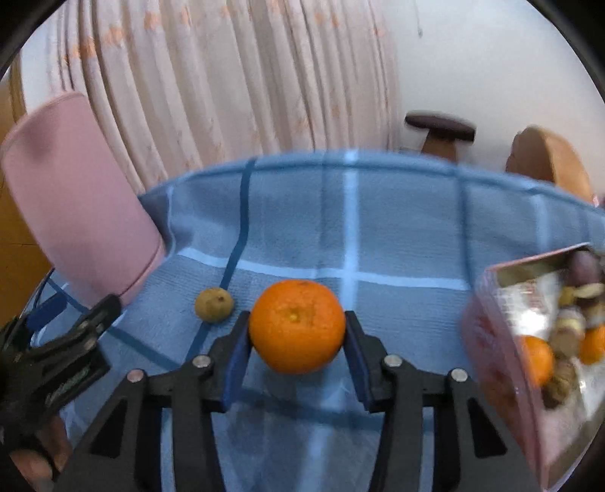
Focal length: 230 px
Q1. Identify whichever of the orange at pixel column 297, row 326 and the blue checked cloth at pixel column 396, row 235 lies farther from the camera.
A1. The blue checked cloth sits farther back.

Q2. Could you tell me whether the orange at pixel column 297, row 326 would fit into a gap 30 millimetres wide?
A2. nope

